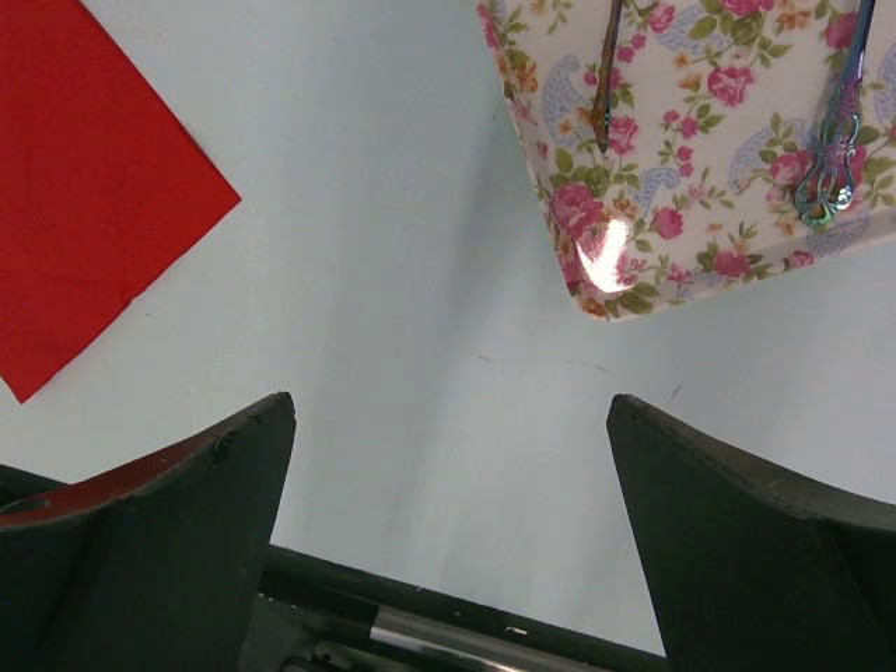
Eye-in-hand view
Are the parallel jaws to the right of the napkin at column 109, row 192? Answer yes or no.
Yes.
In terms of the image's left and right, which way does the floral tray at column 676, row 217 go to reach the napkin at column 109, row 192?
Left.
